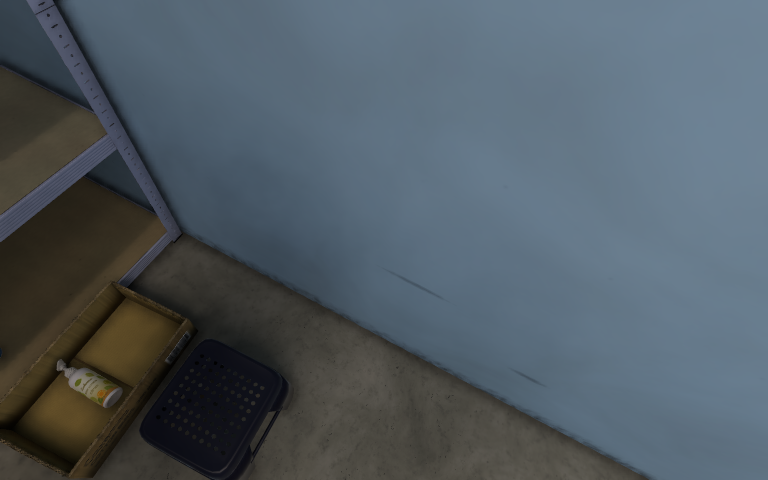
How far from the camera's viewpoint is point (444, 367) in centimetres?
118.5

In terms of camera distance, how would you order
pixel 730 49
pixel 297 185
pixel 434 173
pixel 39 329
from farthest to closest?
pixel 39 329 > pixel 297 185 > pixel 434 173 > pixel 730 49

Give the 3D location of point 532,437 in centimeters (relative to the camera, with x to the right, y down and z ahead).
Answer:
(43.0, 57.2, 114.8)

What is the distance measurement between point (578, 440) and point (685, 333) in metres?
0.71

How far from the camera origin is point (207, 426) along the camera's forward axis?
2.785 ft

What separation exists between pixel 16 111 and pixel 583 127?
3.693 ft

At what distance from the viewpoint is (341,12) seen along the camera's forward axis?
45.1 centimetres

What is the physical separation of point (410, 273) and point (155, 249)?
0.84m

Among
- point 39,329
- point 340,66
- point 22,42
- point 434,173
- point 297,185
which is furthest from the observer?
point 39,329

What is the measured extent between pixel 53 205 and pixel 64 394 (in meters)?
0.57

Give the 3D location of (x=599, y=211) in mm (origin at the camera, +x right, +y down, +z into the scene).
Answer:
(273, -36, 502)

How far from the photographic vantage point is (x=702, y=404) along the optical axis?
2.391ft

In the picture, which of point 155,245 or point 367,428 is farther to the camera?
point 155,245

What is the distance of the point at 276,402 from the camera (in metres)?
0.95

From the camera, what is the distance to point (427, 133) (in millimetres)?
530

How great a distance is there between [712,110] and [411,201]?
1.286ft

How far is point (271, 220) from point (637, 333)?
0.77m

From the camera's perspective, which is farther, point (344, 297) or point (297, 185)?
point (344, 297)

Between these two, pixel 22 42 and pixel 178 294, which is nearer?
pixel 22 42

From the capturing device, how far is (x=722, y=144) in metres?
0.38

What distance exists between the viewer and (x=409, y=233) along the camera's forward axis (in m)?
0.73

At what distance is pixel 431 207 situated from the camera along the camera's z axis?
0.64 meters

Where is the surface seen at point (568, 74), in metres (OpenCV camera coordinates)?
(0.183, -0.164, 0.393)
